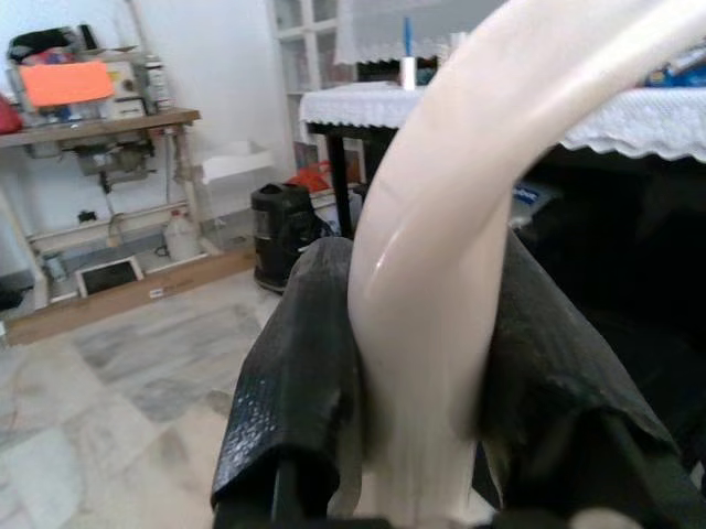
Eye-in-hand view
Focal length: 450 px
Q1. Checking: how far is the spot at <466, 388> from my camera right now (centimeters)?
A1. 6.6cm or so.

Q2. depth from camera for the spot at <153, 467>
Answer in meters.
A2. 1.054m, roughly.

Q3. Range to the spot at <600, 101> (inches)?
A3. About 3.1in.

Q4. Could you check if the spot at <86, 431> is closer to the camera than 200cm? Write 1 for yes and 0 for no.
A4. 1

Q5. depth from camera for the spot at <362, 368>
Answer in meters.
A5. It's roughly 0.066m from the lens.

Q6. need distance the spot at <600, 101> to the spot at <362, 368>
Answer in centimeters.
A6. That's roughly 6.2cm.

